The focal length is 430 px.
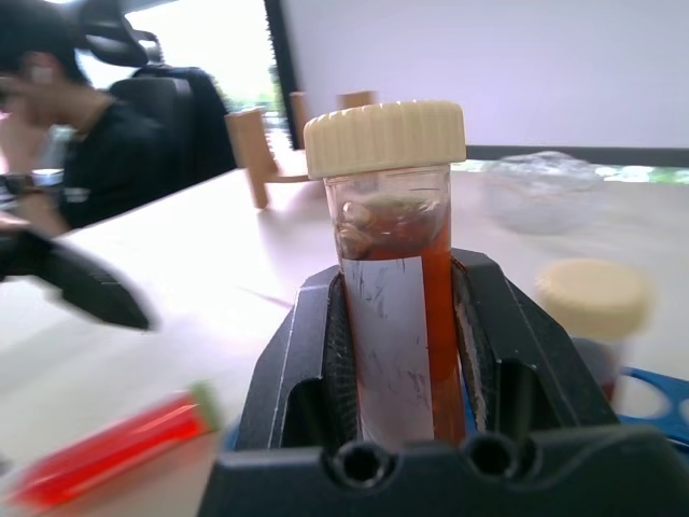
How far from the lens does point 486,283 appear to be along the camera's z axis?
79mm

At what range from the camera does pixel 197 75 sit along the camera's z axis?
3.464ft

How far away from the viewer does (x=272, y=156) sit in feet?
2.038

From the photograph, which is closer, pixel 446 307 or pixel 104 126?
pixel 446 307

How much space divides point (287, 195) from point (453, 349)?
61.0 cm

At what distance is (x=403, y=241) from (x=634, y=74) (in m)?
0.649

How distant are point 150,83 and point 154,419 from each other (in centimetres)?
100.0

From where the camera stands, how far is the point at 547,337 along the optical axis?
2.63 inches

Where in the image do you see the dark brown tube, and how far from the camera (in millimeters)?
[394,268], 83 millimeters

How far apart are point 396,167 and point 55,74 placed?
3.641ft

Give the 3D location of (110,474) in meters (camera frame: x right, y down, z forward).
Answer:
(-0.122, 0.116, 0.224)

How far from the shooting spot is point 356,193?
8.3 cm

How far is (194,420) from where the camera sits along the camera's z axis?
0.826ft

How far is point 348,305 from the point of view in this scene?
91 mm

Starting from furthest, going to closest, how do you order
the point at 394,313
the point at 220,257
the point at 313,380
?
the point at 220,257 → the point at 394,313 → the point at 313,380

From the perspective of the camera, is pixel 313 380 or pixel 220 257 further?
pixel 220 257

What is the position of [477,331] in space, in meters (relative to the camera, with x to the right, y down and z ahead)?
(0.023, 0.012, 0.070)

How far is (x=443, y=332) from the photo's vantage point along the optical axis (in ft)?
0.289
